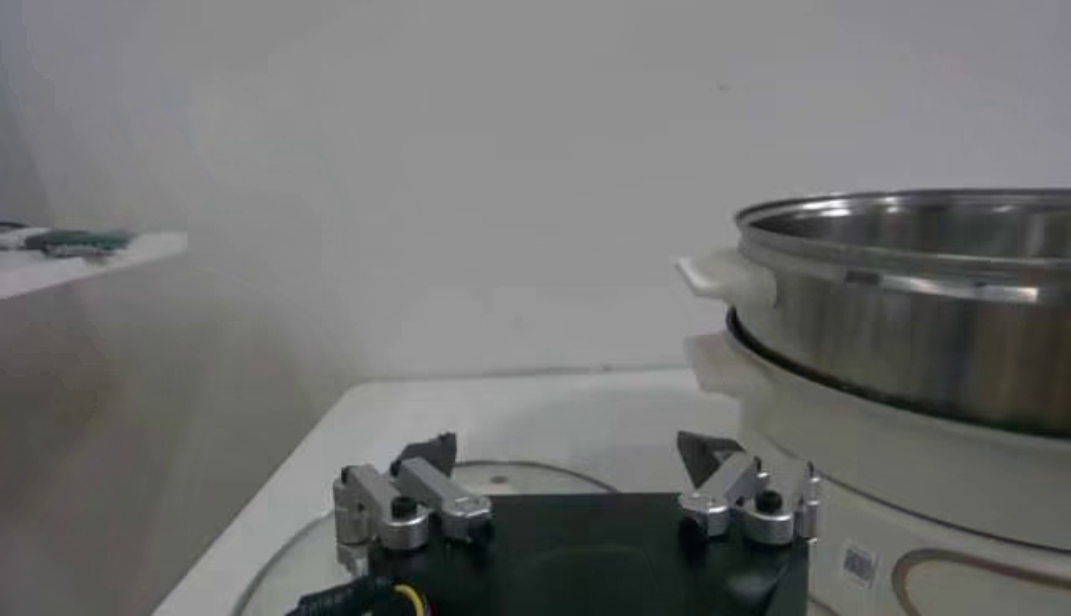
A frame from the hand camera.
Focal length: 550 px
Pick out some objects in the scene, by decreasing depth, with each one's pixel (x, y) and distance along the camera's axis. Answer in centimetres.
- white wall shelf: [20, 272]; 40.3 cm
- white electric cooker: [927, 516]; 26.4 cm
- stainless steel steamer pot: [953, 303]; 23.3 cm

